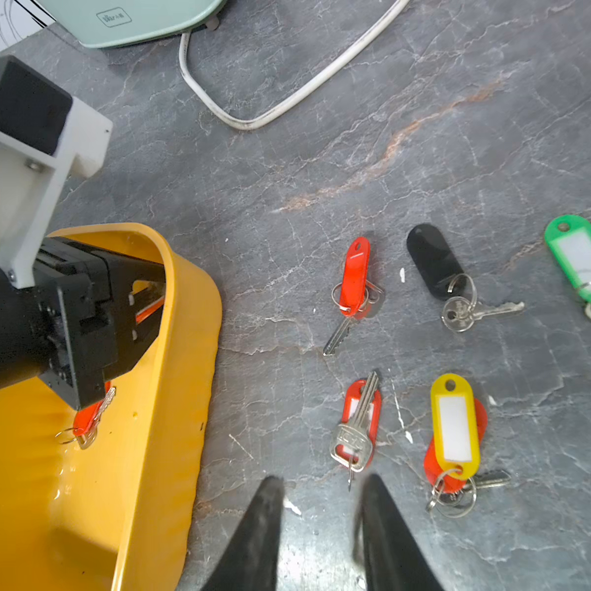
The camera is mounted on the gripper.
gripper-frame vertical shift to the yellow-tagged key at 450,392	Down by 3.8 centimetres
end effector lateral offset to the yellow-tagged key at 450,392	Right by 7.0 centimetres
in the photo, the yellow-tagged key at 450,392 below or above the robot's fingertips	Above
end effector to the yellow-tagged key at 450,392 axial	7.7 centimetres
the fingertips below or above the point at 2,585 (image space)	Above
